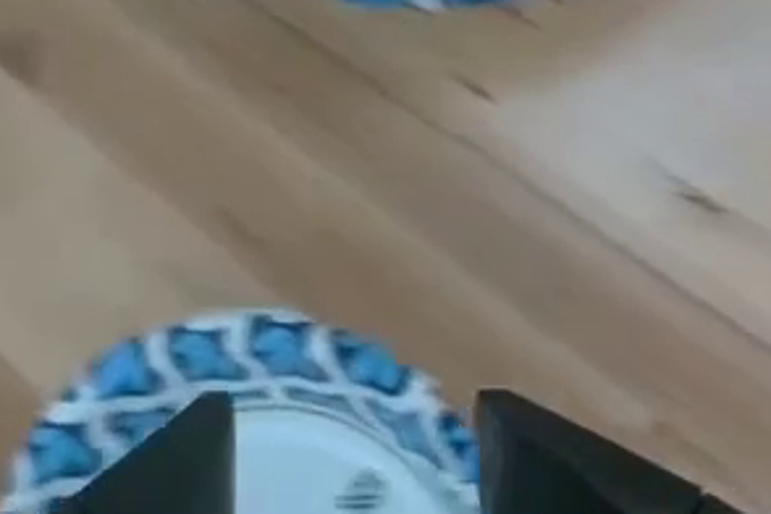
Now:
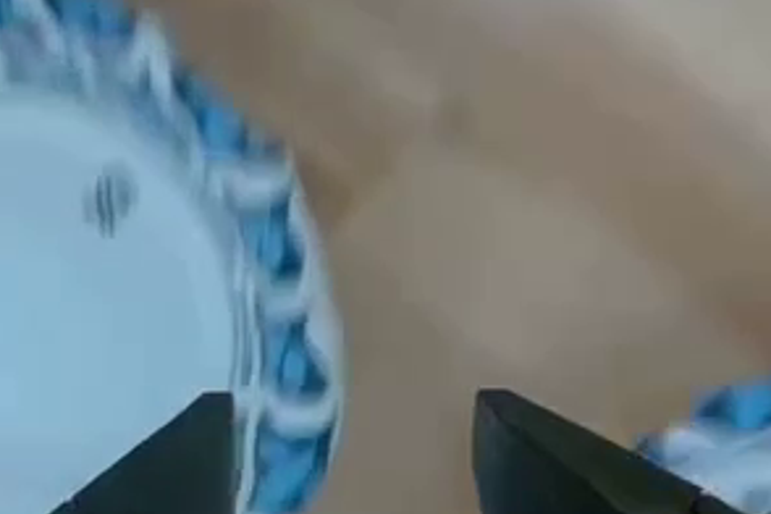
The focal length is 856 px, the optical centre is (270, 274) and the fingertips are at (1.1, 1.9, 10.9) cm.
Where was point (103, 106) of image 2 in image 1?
[363, 421]
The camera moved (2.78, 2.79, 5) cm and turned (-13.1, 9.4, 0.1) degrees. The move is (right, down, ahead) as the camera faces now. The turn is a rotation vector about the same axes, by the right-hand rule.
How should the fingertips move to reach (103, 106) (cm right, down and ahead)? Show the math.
In image 1: (363, 421)
Lens distortion: small
Without the rotation = (363, 421) rotated by (13.1, -9.4, -0.1) degrees = (221, 223)
Shift in x = 221 - 103 = 118 px
Pixels from centre = 221 - 270 = -49 px
Depth = (focal length · move right - pixels from centre · move ahead) / shift = (856 · 2.78 - (-49) · 5) / 118 = (2379.68 - (-245)) / 118 = 2624.68 / 118 = 22.2 cm
Right of the camera = (x - centre x) · depth / focal length = (103 - 270) · 22.2 / 856 = -4.3 cm
Down from the camera = (y - centre y) · depth / focal length = (106 - 274) · 22.2 / 856 = -4.4 cm
From the fingertips = (right, down, depth) - fingertips = (-4.3, -4.4, 22.2) - (1.1, 1.9, 10.9) = (-5.4, -6.3, 11.3) cm
Would closing now pinch that exact spot? no
